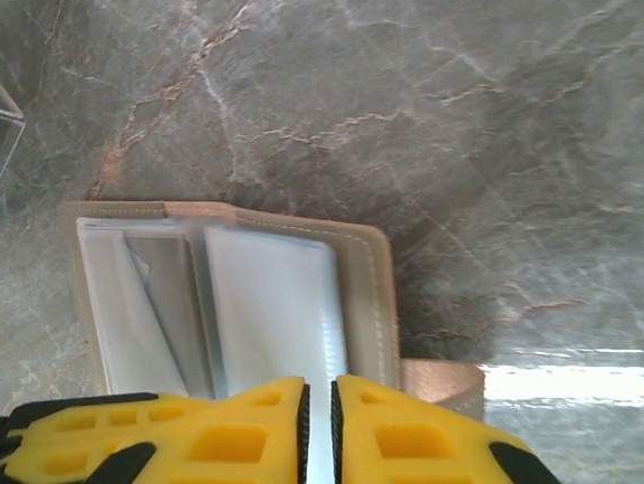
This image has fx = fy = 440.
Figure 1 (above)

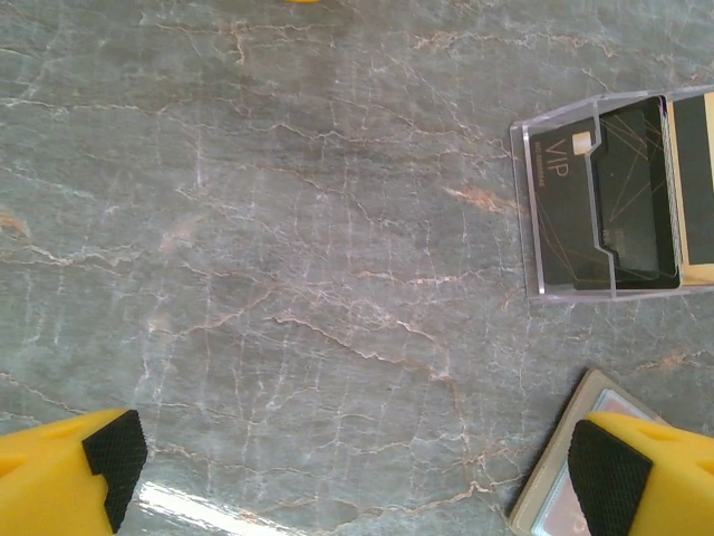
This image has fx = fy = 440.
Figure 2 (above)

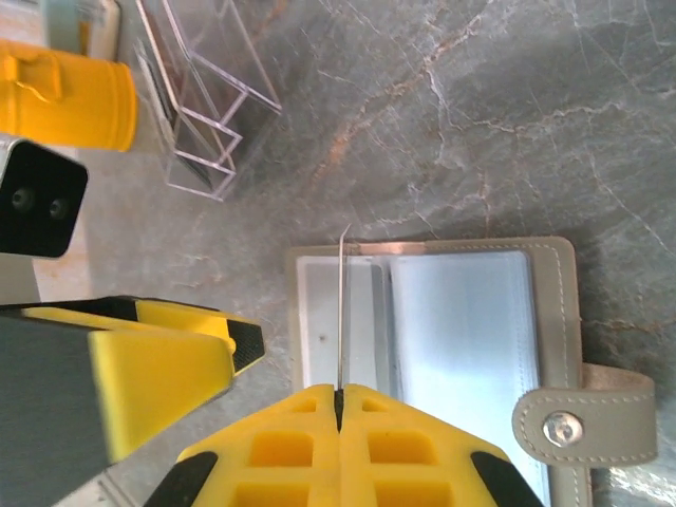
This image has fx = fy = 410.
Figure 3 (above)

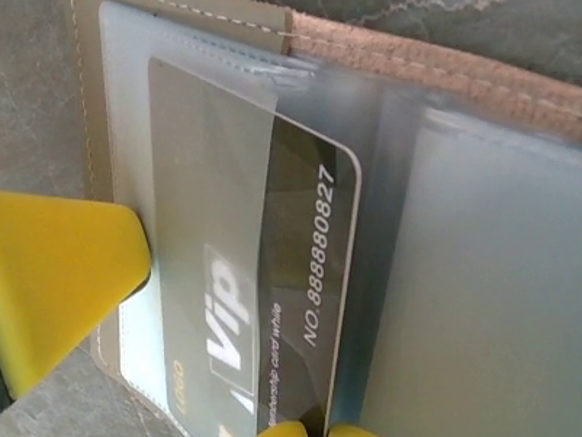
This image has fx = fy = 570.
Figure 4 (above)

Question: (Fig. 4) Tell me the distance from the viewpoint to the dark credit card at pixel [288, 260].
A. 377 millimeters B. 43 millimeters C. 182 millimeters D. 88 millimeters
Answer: D. 88 millimeters

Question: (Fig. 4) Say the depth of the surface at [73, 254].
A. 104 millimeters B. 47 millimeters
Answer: A. 104 millimeters

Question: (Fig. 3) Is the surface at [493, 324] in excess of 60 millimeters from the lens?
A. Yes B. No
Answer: A. Yes

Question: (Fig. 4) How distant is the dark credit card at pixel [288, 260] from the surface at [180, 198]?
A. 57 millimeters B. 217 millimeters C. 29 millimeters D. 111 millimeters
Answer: C. 29 millimeters

